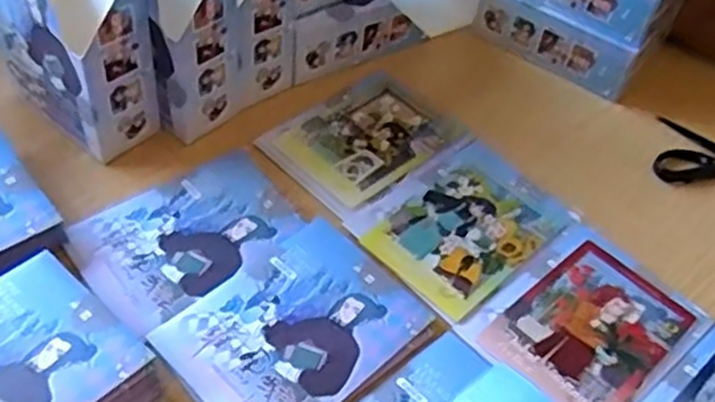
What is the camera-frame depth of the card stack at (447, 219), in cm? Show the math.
Edge pixels: (395, 274), (516, 168)
Real size parallel to the image plane ≈ 11.7 cm
Size in pixels = √((516 − 395)² + (274 − 168)²) = 161 px
Focal length ≈ 750 px
Depth = focal length × real size ÷ size in pixels = 750 × 11.7 ÷ 161 = 54.5 cm
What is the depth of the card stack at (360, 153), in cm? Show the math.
Edge pixels: (255, 144), (465, 129)
Real size parallel to the image plane ≈ 16.7 cm
Size in pixels = √((465 − 255)² + (144 − 129)²) = 211 px
Depth = focal length × real size ÷ size in pixels = 750 × 16.7 ÷ 211 = 59.4 cm
